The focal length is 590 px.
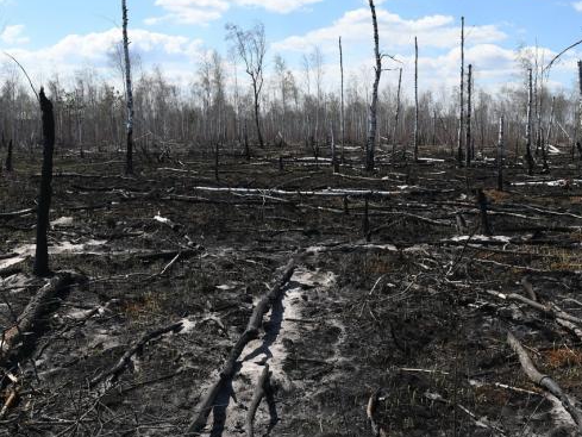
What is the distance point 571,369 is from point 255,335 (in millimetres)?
3275

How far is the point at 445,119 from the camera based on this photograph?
71.0 meters

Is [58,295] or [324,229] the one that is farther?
[324,229]

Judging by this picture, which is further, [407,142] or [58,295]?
[407,142]

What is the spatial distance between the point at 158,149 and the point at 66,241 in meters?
29.5

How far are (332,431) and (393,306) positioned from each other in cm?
301

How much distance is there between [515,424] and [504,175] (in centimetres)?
2031

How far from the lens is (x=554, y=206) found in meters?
14.9

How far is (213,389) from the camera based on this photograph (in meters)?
5.40

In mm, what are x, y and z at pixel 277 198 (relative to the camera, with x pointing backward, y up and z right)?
(-16036, 555, -362)

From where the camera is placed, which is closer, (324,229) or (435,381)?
(435,381)

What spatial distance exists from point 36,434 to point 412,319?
14.5 ft

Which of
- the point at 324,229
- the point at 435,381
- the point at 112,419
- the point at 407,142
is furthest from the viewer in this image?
the point at 407,142

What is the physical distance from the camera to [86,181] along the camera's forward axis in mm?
20309

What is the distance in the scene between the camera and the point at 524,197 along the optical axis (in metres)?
16.6

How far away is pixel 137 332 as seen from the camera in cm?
697

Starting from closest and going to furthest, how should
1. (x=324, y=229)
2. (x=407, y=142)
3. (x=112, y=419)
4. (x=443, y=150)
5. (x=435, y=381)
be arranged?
(x=112, y=419) → (x=435, y=381) → (x=324, y=229) → (x=443, y=150) → (x=407, y=142)

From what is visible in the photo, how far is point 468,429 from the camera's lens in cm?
490

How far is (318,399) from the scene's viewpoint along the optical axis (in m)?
5.51

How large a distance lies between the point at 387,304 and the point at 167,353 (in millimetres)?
2978

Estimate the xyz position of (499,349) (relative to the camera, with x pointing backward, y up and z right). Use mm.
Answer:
(-6479, -1399, 2228)

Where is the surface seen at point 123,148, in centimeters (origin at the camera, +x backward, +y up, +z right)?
(-4680, 565, -1350)

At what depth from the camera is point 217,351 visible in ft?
21.3
